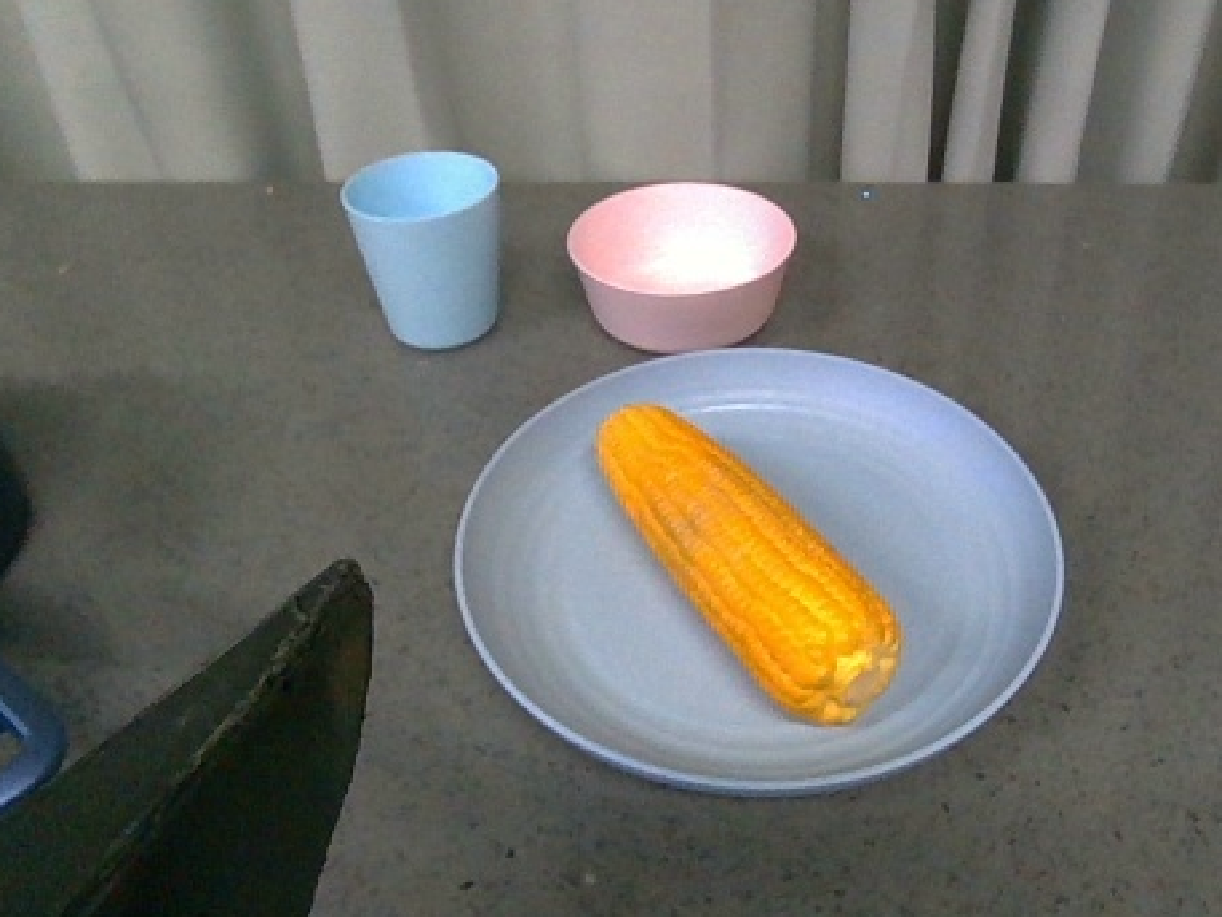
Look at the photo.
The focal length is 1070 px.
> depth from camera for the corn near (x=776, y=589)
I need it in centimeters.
Around 35.4 centimeters.
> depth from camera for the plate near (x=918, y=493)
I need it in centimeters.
Around 45.2 centimeters.
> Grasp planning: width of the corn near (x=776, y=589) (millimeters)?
Around 48 millimeters.
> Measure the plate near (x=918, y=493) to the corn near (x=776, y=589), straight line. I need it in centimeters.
Around 11.9 centimeters.
